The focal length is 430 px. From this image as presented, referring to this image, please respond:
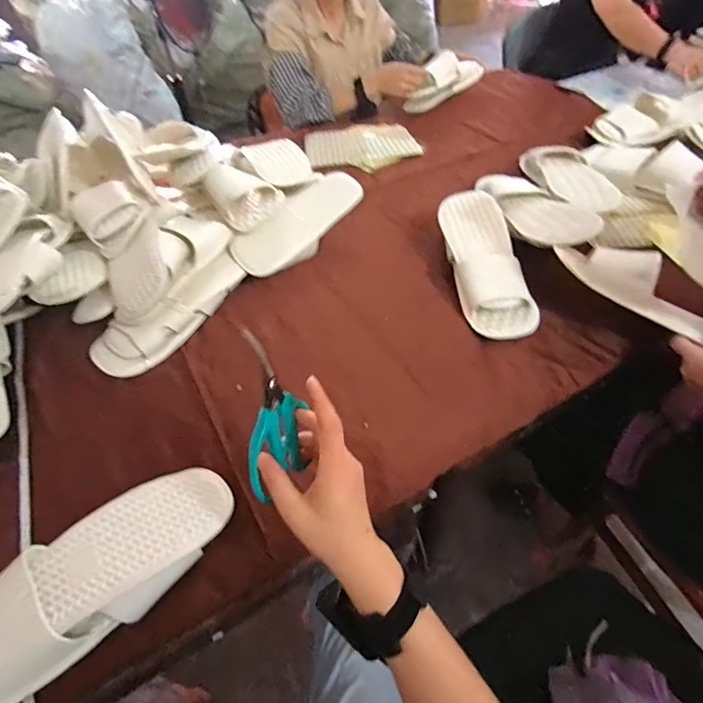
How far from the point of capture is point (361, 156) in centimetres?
104.6

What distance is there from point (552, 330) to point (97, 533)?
2.086ft

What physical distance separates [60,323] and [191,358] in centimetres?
23.7

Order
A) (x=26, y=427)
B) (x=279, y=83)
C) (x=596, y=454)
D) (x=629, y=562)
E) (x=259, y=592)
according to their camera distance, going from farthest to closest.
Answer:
(x=279, y=83) > (x=596, y=454) > (x=629, y=562) > (x=26, y=427) > (x=259, y=592)

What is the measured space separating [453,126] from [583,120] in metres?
0.322

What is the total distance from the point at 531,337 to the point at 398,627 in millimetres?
444

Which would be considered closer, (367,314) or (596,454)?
(367,314)

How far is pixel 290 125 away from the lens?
1145mm

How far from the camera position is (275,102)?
4.015 feet

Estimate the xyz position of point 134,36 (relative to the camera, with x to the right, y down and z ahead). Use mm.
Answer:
(-1106, -1606, 2216)

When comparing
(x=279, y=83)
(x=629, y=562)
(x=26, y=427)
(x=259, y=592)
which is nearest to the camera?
(x=259, y=592)

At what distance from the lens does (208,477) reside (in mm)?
477

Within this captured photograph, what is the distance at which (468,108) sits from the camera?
1173mm

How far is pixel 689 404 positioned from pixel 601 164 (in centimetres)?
52.9

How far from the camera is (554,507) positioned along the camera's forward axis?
109.2cm

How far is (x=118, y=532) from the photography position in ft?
1.466

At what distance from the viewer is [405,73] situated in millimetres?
1090

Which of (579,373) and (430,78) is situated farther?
(430,78)

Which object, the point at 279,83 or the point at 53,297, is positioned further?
the point at 279,83

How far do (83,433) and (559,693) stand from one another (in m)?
0.750

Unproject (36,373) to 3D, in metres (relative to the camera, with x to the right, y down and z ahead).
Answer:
(-0.477, 0.033, 0.658)

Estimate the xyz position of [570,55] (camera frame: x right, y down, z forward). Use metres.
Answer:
(0.884, -1.192, 1.752)

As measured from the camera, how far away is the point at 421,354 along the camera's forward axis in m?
0.646
